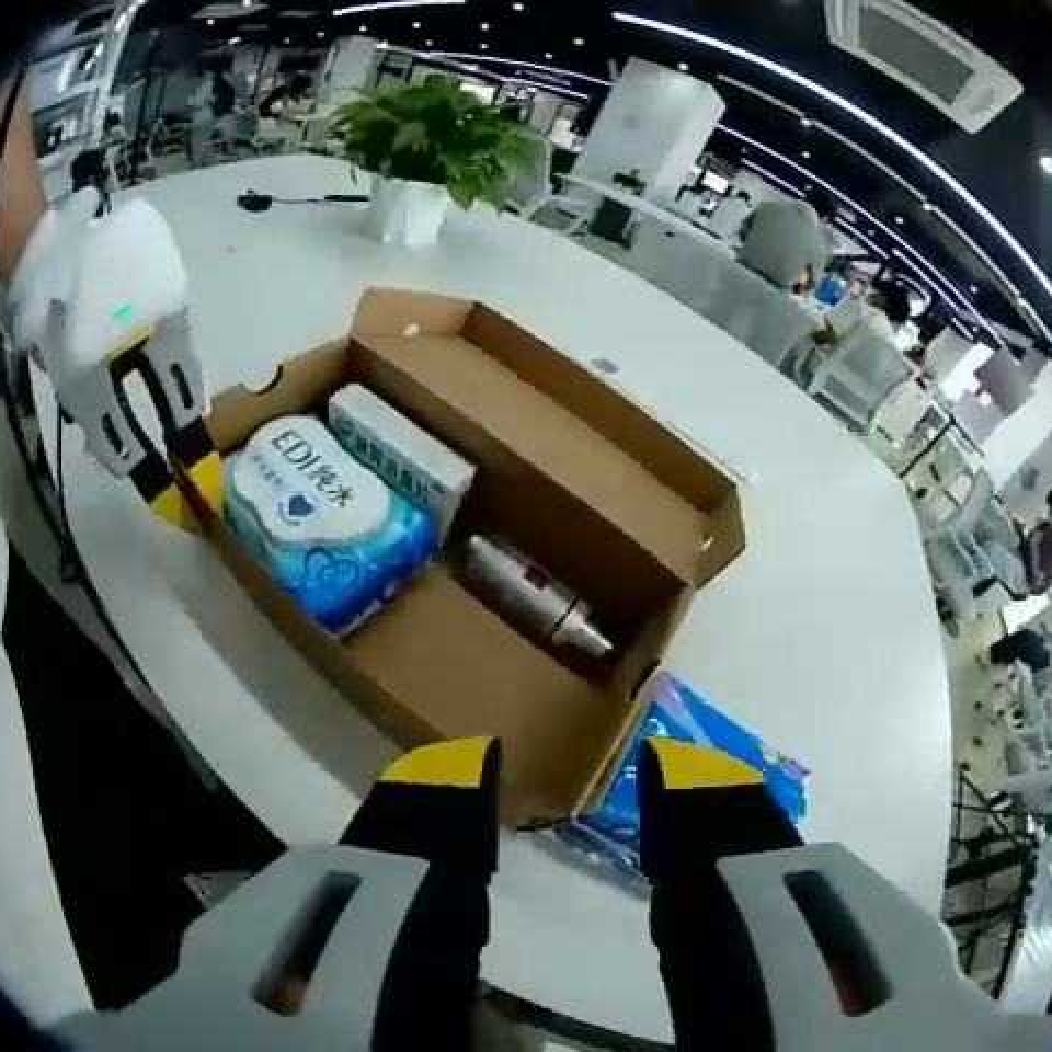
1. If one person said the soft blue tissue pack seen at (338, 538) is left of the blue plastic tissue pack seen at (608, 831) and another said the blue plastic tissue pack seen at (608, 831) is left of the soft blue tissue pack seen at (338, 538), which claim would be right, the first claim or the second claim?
the first claim
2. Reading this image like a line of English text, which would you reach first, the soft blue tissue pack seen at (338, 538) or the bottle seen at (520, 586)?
the soft blue tissue pack
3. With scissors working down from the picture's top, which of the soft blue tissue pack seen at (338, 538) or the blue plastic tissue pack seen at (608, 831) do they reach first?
the soft blue tissue pack
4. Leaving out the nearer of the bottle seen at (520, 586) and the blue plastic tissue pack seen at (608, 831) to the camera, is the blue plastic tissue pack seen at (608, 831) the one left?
no
